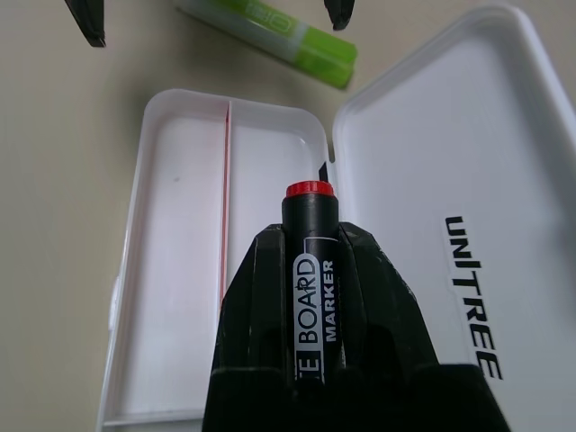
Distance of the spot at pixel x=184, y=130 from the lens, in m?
0.171
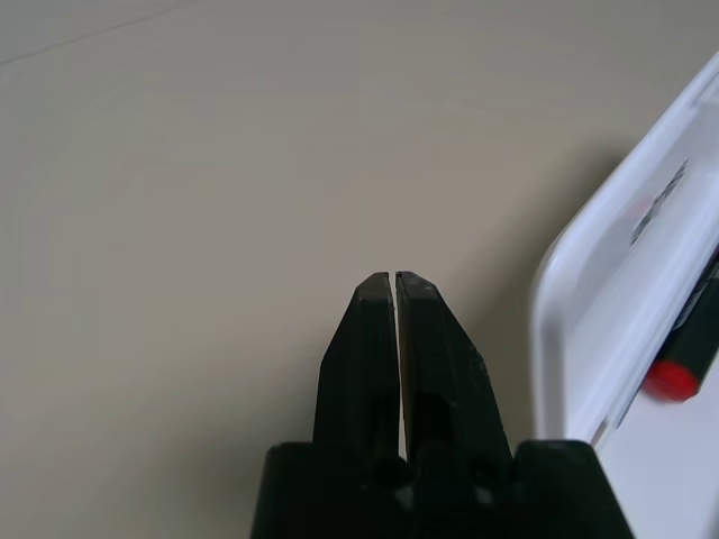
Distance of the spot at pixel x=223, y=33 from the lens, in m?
0.327
